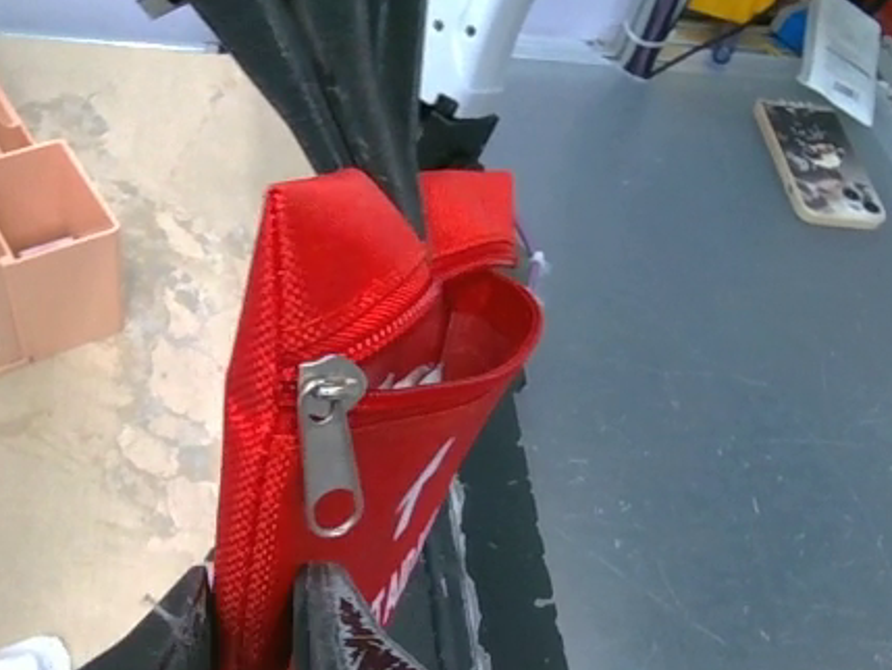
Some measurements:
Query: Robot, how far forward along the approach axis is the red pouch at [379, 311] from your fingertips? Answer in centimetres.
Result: 2.1 centimetres.
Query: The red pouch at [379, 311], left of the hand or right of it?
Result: Right.
